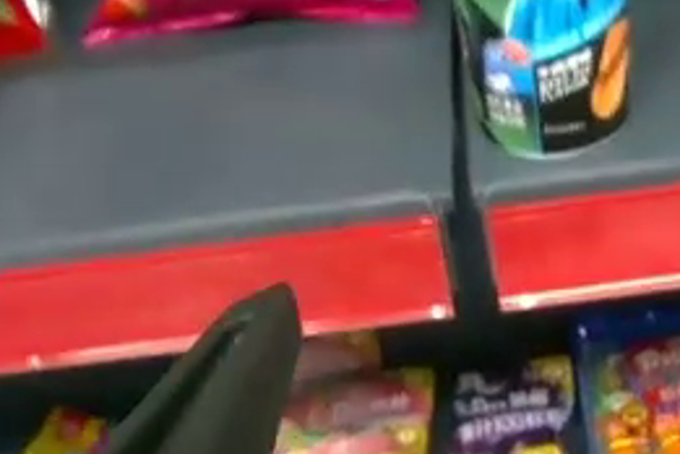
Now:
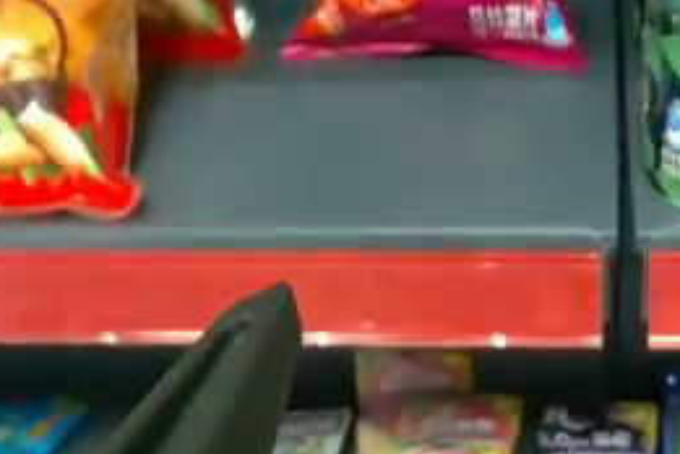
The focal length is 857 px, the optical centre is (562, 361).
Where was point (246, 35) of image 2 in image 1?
[43, 23]
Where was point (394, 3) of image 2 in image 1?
out of view
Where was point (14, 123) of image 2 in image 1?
out of view
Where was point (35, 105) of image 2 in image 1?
out of view
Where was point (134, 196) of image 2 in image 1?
out of view
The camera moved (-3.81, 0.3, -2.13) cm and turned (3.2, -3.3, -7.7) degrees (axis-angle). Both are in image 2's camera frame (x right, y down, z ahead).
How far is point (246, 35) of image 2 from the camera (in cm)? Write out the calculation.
Match in image 1: (43, 23)
Lens distortion: small
Without the rotation = (43, 23) rotated by (-3.2, 3.3, 7.7) degrees = (162, 27)
Shift in x = 162 − 246 = -84 px
Pixels from centre = 162 − 562 = -400 px
Depth = (focal length × move right − pixels from centre × move ahead) / shift = (857 × (-3.81) − (-400) × (-2.13)) / (-84) = (-3265.17 − 852) / (-84) = -4117.17 / (-84) = 49.0 cm
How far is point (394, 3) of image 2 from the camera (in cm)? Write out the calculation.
Match in image 1: out of view, so can't triangulate
Depth by eye ≈ 44.8 cm
